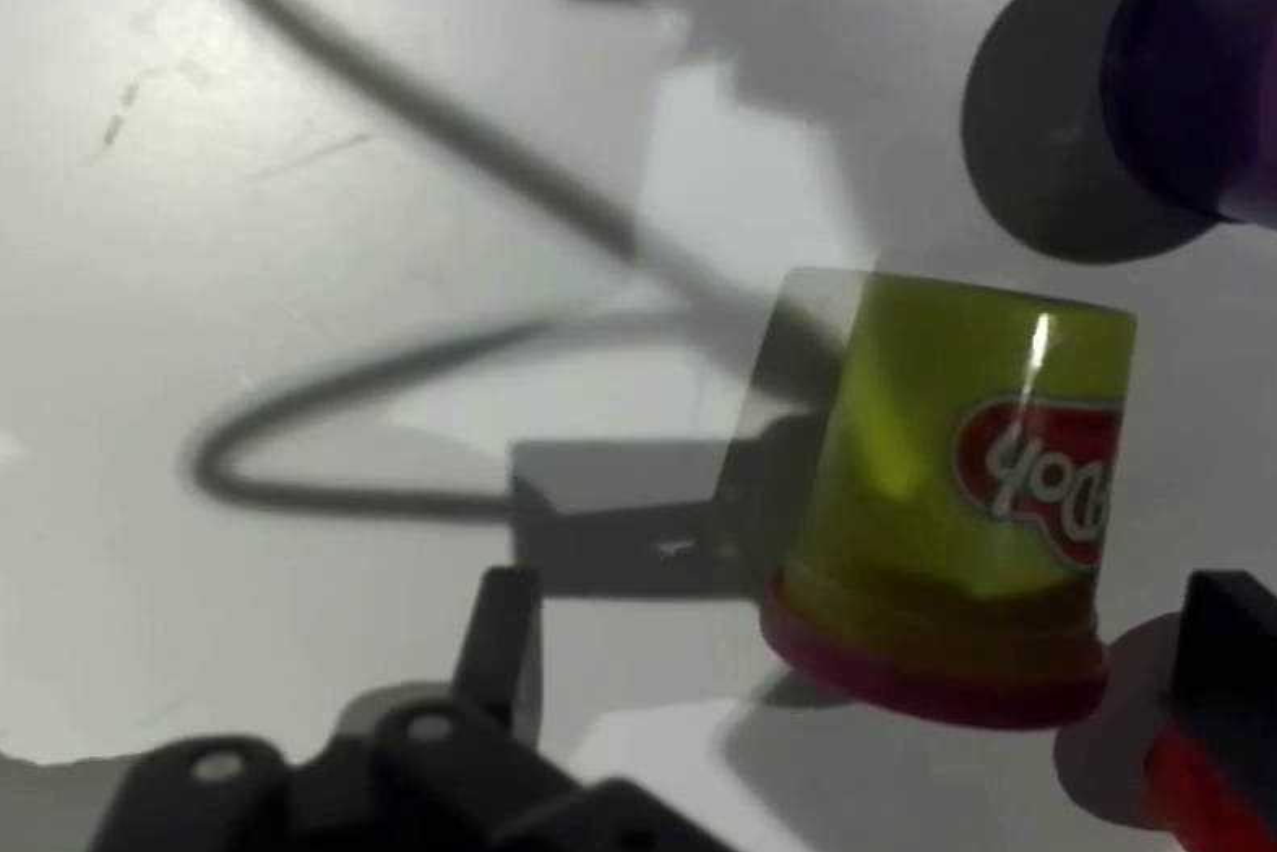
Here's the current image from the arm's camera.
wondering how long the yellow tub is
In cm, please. 5.7 cm
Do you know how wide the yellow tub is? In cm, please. 4.0 cm
